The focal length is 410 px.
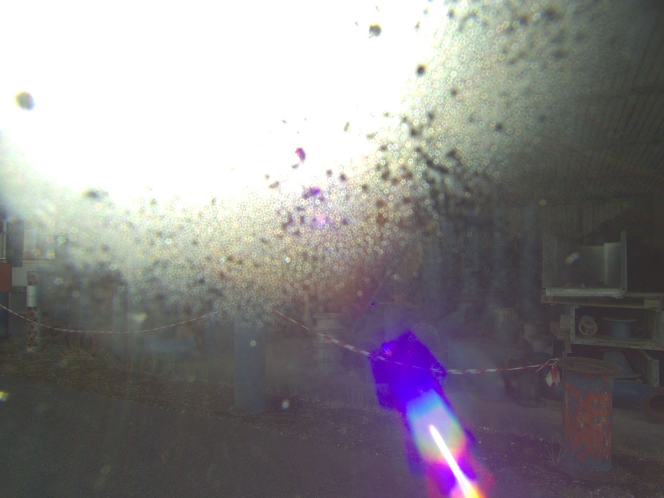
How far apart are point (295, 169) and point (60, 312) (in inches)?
351

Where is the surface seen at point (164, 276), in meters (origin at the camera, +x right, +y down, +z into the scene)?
(-2.77, 0.44, 6.98)

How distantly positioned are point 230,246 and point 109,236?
15.4 feet

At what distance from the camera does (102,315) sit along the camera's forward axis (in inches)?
315

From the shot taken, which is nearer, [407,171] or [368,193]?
[407,171]

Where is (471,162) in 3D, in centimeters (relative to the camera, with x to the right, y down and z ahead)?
(442, -263, 1297)

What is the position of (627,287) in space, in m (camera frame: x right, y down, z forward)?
(3.67, 0.46, 4.99)

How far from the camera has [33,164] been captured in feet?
53.4

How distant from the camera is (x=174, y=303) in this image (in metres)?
7.04

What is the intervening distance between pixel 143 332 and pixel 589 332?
6.18 meters

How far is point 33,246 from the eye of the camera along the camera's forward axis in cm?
1104

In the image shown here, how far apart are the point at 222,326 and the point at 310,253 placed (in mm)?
13334

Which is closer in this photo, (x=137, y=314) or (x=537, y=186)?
(x=137, y=314)

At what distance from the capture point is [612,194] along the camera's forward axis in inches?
595

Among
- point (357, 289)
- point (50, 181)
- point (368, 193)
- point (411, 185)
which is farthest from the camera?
point (50, 181)

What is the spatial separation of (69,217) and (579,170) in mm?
14799

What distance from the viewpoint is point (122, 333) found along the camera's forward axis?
267 inches

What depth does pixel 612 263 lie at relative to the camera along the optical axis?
5.79m

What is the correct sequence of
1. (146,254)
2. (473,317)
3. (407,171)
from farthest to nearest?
(407,171) > (146,254) > (473,317)

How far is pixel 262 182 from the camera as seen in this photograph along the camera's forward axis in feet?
54.9

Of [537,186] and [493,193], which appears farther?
[493,193]

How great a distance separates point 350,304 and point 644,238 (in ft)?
22.1

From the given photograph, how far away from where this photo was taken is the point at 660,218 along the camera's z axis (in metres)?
5.99
